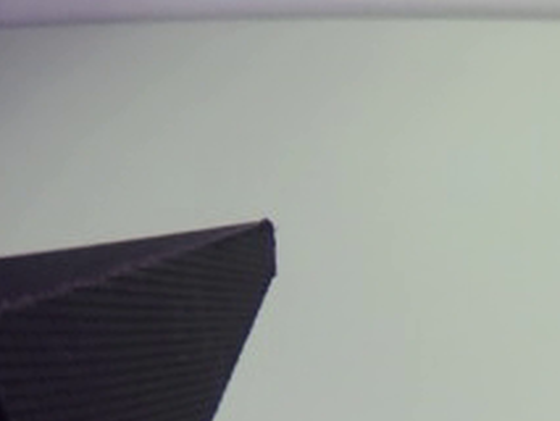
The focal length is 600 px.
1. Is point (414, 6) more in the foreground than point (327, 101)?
no
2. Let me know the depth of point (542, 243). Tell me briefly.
I'd estimate 385 mm.
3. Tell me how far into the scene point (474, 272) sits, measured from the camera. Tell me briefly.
That's 384 mm.
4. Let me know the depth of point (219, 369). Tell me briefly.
Maybe 100 mm.
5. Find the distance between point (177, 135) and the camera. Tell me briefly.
Looks like 593 mm.
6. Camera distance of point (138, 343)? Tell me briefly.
Its depth is about 78 mm.
